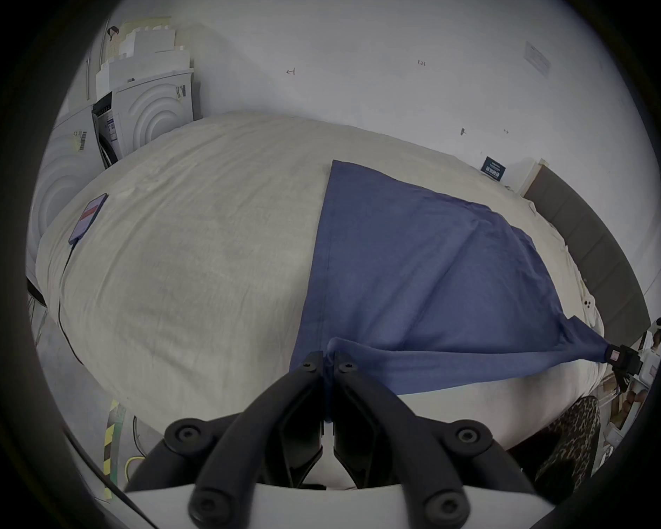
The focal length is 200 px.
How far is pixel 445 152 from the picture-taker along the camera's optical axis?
0.903 meters

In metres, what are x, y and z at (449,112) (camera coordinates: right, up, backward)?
(0.636, 0.811, -0.728)

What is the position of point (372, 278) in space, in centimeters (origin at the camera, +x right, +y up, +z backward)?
(5.0, -1.6, -23.4)

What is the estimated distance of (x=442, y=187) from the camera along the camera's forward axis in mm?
481

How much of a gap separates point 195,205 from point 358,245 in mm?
273

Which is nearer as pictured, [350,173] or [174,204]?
[174,204]

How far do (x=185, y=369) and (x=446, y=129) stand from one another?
132.4 cm

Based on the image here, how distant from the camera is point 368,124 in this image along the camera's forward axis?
0.884 metres

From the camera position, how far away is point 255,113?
2.676 ft

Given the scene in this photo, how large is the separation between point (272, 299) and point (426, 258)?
21.6 cm

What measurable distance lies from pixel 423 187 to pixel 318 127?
1.721 ft

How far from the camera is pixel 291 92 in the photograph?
798 millimetres

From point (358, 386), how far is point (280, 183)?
347 mm

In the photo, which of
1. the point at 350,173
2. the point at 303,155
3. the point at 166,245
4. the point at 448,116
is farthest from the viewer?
the point at 448,116

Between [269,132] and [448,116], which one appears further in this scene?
[448,116]

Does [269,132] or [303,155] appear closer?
[303,155]

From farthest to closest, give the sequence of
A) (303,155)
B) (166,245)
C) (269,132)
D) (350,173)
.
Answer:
1. (269,132)
2. (303,155)
3. (350,173)
4. (166,245)

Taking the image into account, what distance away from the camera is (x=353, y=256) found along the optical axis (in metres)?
0.252

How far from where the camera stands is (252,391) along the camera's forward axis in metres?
0.141

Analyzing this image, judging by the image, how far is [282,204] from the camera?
0.302 m

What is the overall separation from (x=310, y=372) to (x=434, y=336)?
17.4cm

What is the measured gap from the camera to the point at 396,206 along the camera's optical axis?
1.120 ft

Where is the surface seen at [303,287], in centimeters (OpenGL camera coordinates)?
(-2.9, -2.6, -21.6)
